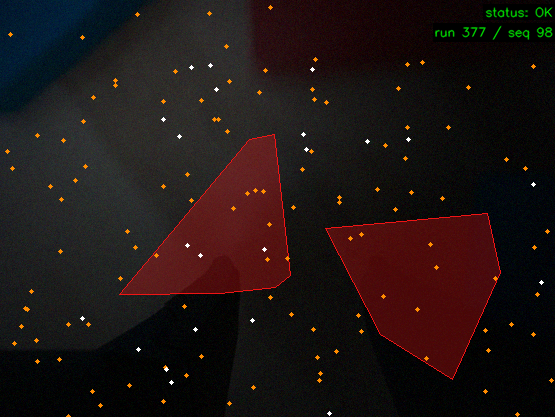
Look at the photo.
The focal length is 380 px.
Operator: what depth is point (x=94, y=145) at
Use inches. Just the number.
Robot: 4.8
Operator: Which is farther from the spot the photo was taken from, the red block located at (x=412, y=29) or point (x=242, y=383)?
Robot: point (x=242, y=383)
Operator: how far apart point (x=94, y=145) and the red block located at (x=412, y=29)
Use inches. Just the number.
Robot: 4.0
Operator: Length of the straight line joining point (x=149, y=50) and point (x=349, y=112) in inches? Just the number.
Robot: 2.6
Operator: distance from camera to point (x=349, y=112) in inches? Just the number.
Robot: 4.3
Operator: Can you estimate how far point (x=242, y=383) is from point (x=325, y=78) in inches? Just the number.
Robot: 3.9
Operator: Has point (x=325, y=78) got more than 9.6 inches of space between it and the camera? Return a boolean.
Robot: False
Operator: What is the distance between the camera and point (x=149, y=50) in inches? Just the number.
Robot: 4.5
